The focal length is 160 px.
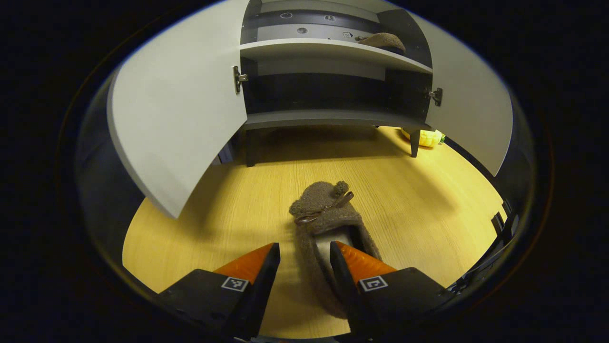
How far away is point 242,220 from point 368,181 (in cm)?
26.2

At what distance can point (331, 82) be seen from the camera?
0.43 meters

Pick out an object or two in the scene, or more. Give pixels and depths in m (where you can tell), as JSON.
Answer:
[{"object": "wooden floor", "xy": [200, 229], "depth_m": 0.214}, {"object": "brown fuzzy shoe", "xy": [323, 214]}, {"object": "shelf", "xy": [355, 49]}]

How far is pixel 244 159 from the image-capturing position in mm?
391

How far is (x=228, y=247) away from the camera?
0.19 metres

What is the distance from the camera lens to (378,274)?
0.07 m

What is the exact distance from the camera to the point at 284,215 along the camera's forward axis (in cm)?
24.7

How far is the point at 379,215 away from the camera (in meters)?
0.23

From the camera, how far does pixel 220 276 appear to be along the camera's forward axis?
6.7 cm

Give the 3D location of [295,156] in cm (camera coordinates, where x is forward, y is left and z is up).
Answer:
(39.1, 2.3, 5.1)

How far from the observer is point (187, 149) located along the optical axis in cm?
11.1

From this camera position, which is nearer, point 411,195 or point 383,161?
point 411,195

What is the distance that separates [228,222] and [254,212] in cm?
5.4

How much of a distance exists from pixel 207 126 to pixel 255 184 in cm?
19.0

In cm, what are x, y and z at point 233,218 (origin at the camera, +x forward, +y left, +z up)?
(24.0, 12.6, -9.1)

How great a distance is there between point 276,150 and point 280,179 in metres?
0.13

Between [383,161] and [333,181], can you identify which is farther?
[383,161]

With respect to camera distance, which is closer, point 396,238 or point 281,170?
point 396,238
